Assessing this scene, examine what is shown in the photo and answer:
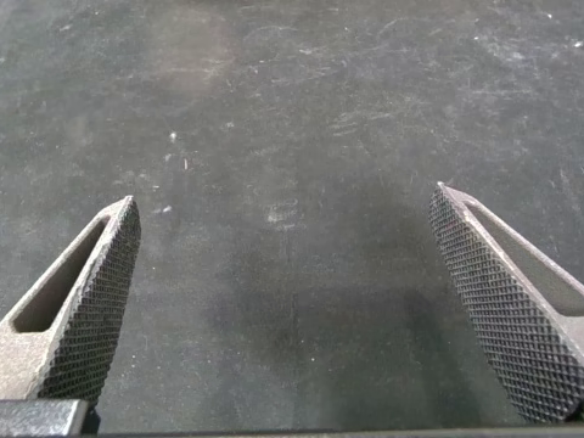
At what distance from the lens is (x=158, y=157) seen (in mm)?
264

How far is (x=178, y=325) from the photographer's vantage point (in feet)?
0.672

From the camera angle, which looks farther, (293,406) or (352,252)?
(352,252)

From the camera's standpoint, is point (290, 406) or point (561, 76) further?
point (561, 76)

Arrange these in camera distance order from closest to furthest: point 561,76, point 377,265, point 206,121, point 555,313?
1. point 555,313
2. point 377,265
3. point 206,121
4. point 561,76

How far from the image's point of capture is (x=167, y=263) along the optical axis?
0.741ft

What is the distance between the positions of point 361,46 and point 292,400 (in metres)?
0.268

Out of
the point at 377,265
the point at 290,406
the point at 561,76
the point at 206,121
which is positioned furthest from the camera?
the point at 561,76

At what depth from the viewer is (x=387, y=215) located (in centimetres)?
24.0

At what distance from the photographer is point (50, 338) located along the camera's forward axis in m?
0.069

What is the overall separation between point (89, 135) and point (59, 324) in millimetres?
239

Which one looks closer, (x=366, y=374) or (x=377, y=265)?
(x=366, y=374)

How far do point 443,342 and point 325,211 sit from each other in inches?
3.77

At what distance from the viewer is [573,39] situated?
327 millimetres

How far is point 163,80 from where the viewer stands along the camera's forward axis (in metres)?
0.299

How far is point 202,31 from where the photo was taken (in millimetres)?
329

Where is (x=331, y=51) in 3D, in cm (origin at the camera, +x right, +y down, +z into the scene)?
(3.1, -13.4, 31.8)

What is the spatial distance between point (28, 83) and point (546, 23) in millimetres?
423

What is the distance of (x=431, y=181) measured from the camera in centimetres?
25.6

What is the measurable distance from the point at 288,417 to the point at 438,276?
0.356 ft

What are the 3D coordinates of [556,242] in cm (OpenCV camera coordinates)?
(14.7, 1.3, 23.4)

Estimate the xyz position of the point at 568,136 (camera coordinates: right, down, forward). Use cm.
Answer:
(18.1, -5.4, 27.6)

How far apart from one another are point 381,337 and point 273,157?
0.434ft
